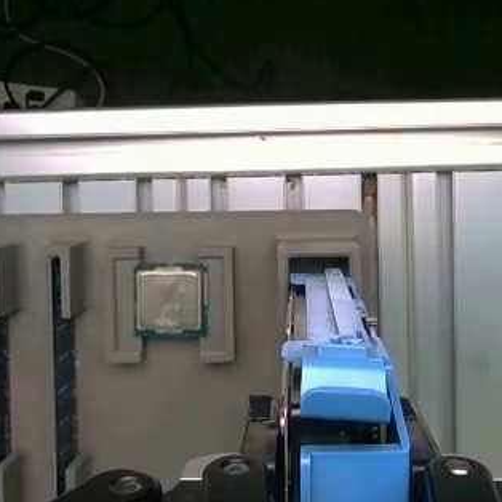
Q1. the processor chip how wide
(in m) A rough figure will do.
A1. Approximately 0.03 m.

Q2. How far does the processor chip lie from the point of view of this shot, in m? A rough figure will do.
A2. Approximately 0.32 m.

